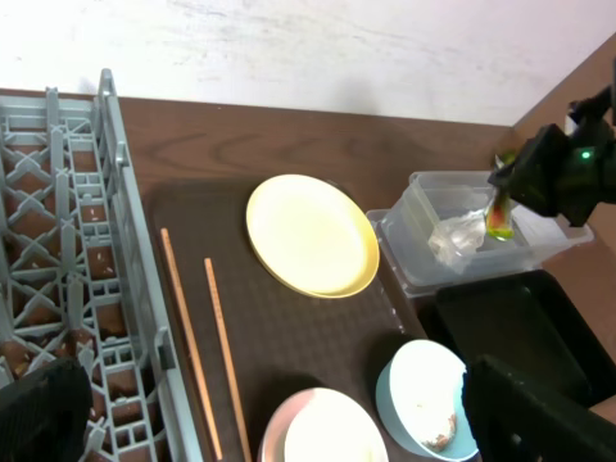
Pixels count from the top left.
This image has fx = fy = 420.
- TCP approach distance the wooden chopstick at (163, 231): 13.6 inches
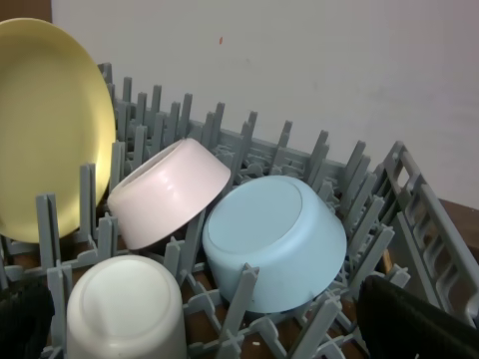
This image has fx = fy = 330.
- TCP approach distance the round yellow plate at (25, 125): 7.7 inches
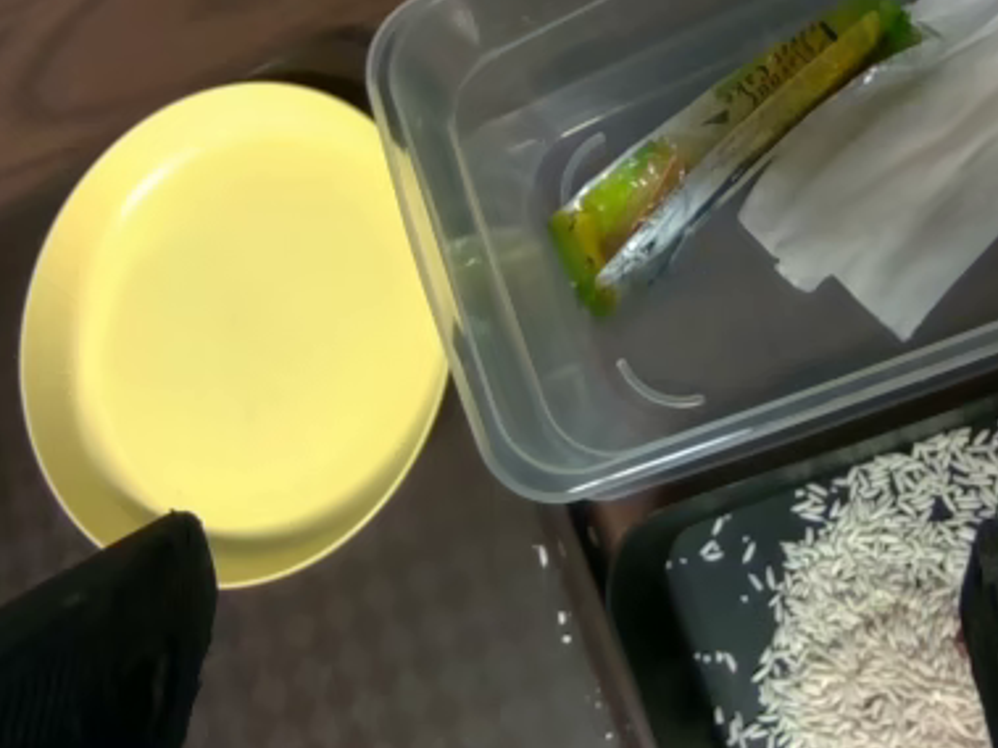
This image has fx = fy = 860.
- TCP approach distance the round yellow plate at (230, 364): 8.4 inches
